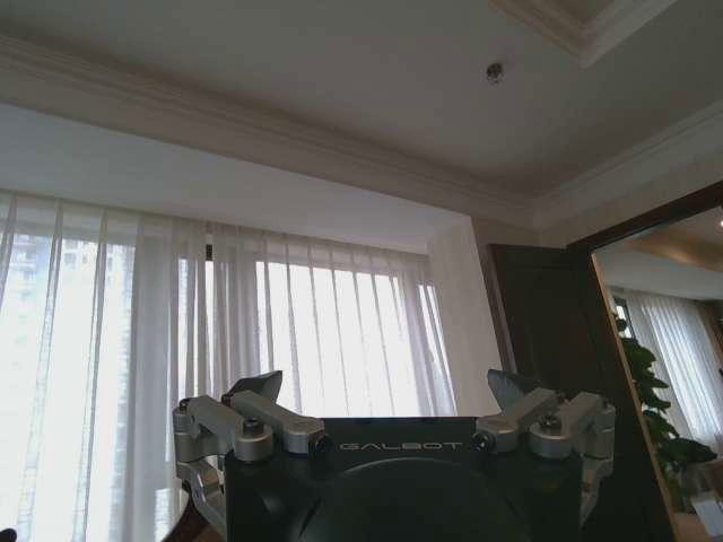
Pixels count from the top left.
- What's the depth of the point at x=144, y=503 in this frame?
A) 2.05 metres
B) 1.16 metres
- A
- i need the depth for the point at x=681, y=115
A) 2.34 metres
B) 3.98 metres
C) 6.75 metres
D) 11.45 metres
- A
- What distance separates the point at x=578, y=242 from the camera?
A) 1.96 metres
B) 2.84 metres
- B
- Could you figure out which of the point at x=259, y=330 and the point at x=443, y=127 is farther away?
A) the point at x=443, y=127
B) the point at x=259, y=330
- B
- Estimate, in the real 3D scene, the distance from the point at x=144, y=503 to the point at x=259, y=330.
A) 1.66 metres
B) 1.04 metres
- B
